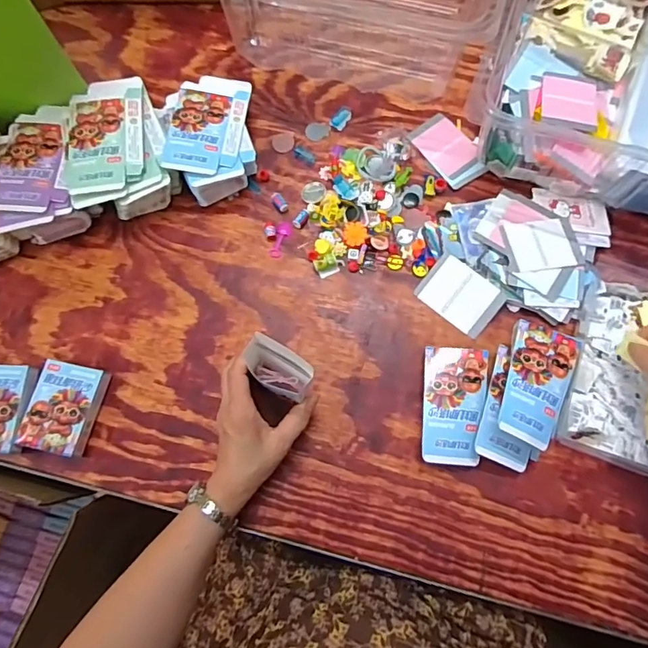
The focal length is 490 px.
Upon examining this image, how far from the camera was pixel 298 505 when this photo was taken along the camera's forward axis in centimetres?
51.8

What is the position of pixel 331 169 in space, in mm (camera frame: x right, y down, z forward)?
(9, -195, 612)

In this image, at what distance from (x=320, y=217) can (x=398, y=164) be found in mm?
124

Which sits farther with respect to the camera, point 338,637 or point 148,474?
point 148,474

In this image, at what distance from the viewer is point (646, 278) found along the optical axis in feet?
1.840

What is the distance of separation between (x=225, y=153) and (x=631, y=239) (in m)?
0.503

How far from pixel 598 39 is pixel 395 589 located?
0.672 m

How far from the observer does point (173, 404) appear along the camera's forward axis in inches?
21.84

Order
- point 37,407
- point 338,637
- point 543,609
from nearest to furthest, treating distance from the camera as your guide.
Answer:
point 338,637 → point 543,609 → point 37,407

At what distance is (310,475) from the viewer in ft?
1.731

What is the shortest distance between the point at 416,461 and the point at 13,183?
54.7 centimetres

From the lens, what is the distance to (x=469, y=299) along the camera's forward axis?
22.18 inches

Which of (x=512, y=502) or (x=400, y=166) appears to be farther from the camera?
(x=400, y=166)

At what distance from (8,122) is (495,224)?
60.5cm

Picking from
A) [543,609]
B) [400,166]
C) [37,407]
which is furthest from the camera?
[400,166]

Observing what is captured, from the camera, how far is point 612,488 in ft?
1.671

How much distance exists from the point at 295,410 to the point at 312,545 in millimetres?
140

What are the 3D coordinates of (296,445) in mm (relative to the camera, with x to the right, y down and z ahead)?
(-29, 131, 537)

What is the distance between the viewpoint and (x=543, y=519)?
508mm

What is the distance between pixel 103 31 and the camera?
69.7 cm

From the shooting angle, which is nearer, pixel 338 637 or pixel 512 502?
pixel 338 637

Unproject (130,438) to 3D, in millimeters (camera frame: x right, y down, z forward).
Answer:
(-213, 125, 550)

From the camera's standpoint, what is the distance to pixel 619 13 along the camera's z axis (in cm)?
58.7
